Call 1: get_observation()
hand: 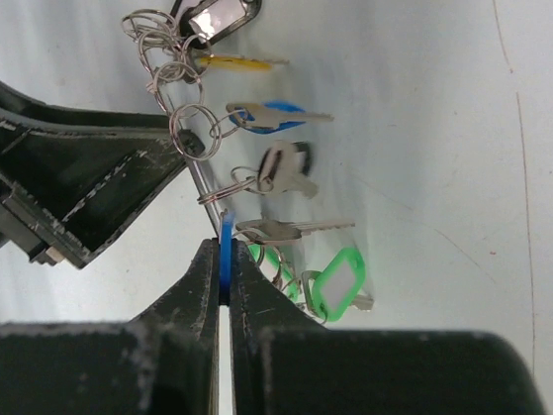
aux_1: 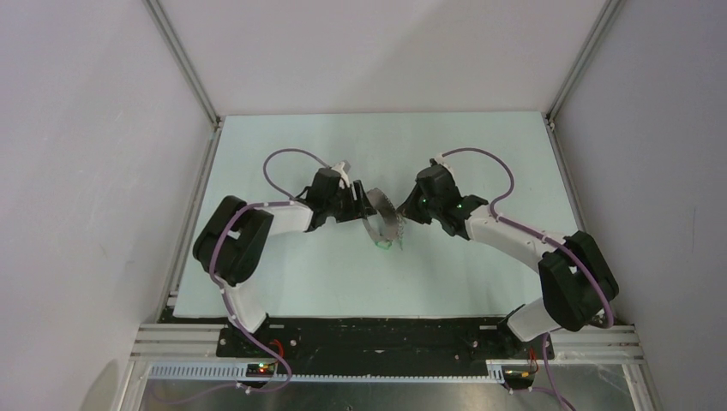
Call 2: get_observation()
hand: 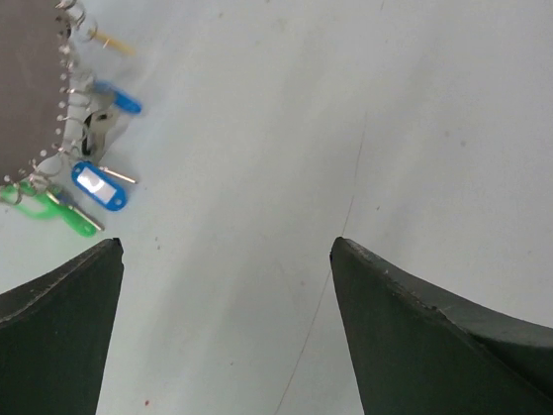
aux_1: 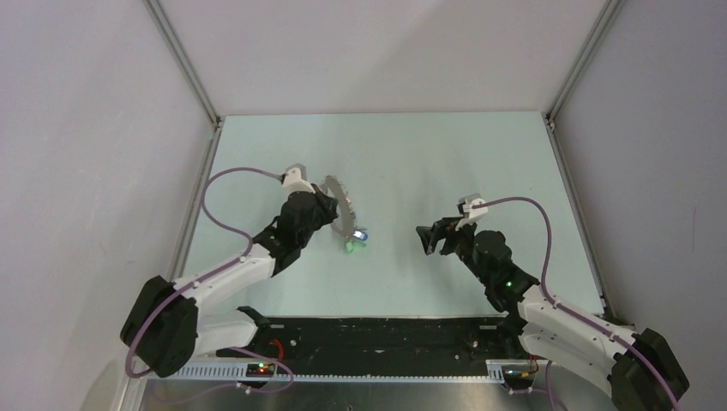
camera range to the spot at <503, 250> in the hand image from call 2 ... 27 cm
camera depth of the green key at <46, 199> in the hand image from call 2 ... 32 cm
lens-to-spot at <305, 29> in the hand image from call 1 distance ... 22 cm
